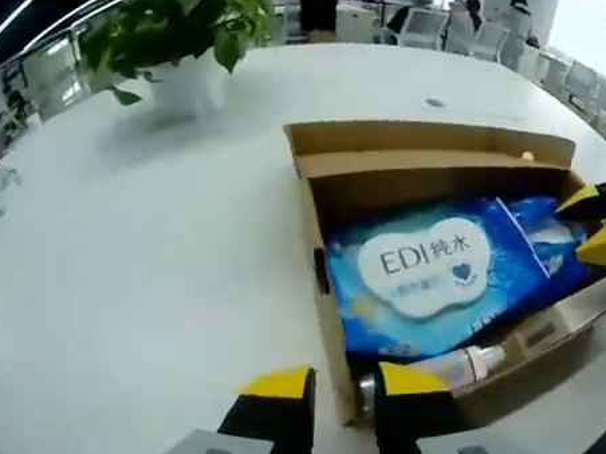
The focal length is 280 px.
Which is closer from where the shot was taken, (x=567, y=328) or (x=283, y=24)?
(x=567, y=328)

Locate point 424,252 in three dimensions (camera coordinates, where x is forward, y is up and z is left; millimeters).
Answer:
(203, -19, -93)

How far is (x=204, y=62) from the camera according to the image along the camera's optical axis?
0.410 meters

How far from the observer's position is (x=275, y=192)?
1.058 feet

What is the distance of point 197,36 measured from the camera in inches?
13.49

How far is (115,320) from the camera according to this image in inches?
8.79

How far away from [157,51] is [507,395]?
1.931ft

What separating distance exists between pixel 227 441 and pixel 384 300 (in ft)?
0.504

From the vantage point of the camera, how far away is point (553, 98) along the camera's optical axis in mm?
667

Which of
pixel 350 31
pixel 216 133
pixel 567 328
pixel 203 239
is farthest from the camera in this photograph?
pixel 350 31

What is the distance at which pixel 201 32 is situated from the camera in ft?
1.117

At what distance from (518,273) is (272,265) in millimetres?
213

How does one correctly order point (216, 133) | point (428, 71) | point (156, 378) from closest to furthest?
point (156, 378)
point (216, 133)
point (428, 71)

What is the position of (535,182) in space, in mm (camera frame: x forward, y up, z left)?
(213, 49, -232)

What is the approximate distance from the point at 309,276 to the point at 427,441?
0.194 metres

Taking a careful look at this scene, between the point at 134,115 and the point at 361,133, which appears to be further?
the point at 134,115

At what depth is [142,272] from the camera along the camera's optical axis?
0.260 meters

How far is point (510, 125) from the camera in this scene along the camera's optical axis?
45.0cm

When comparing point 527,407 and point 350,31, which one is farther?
point 350,31

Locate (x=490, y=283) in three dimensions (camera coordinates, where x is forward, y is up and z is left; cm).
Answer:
(18.5, -4.4, -14.6)

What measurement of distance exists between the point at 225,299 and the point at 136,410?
0.133 meters

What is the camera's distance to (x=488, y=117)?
0.467 meters

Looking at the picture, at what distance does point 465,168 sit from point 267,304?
20.0 centimetres
